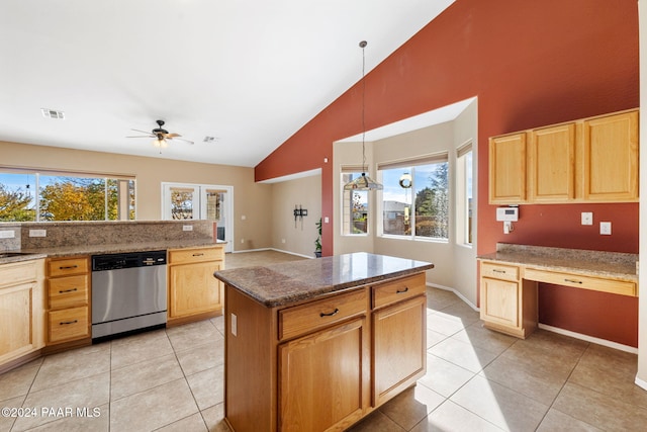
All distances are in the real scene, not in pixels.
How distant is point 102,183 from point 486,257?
811cm

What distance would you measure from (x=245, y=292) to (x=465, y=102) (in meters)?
3.74

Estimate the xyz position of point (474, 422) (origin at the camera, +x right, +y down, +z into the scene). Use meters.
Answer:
(0.94, 1.28, 1.71)

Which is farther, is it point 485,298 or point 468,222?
point 468,222

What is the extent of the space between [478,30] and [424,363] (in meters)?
3.87

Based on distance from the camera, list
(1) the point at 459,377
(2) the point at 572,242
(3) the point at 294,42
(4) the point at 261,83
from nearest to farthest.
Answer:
1. (1) the point at 459,377
2. (2) the point at 572,242
3. (3) the point at 294,42
4. (4) the point at 261,83

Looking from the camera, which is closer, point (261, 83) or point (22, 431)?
point (22, 431)

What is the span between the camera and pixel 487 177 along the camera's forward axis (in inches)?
132

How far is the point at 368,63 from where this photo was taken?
4641 mm

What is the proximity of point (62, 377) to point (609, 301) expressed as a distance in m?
4.85

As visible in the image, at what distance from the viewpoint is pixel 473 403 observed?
1881mm

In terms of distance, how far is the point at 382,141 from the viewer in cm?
533

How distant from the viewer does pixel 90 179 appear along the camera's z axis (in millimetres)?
6500

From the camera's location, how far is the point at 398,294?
6.04 feet

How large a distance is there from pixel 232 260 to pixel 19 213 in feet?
14.4

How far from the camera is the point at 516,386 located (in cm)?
205

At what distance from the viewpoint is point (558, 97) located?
2.83 metres

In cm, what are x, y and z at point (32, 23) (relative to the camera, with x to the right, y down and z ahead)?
(-313, -207, 295)

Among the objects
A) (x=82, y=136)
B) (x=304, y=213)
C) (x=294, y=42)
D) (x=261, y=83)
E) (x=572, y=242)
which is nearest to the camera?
(x=572, y=242)

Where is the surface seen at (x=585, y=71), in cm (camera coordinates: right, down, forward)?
(255, -140, 266)

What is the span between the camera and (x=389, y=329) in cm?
177

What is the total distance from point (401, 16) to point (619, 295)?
4042 mm

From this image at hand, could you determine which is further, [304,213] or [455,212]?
[304,213]
